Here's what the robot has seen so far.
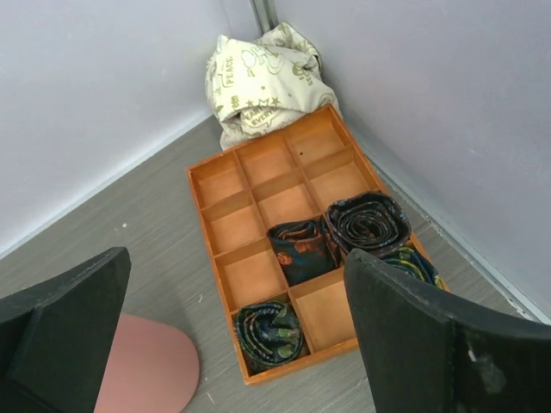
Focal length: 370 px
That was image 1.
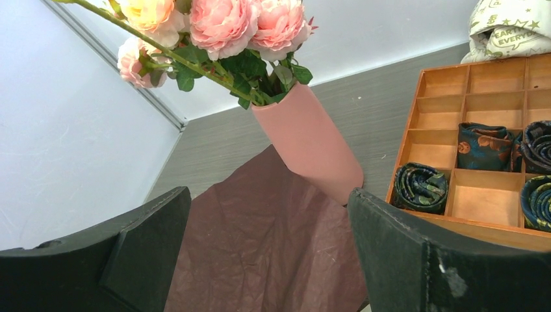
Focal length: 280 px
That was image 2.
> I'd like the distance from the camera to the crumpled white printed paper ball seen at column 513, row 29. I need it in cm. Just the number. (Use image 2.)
46.8
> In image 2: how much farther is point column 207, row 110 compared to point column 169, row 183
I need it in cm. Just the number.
16.2
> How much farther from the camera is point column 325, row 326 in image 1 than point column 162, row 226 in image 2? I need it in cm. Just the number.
37.6
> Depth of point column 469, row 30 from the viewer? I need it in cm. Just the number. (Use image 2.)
51.6
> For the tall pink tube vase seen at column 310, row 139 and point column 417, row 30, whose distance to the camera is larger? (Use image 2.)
point column 417, row 30
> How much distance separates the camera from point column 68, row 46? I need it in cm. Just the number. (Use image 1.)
51.2
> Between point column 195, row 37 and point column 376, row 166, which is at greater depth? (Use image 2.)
point column 376, row 166
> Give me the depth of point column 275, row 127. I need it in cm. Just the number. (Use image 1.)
57.5
